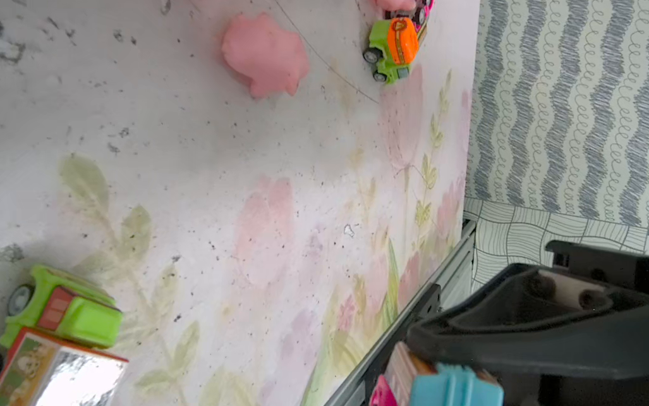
Q: distance the point at (487, 77) and the point at (76, 93)
I need it in meters. Number only.
A: 0.640
Q: Farther one, the point at (390, 52) or the point at (487, 77)?
A: point at (487, 77)
Q: Quick one: depth of the point at (127, 174)? I need it in meters. Number only.
A: 0.187
Q: The point at (524, 71) — depth? I need it in meters. Number only.
A: 0.634
Q: Can you estimate how far the point at (127, 174) is from the point at (524, 71)? I need it in meters. Number only.
A: 0.625
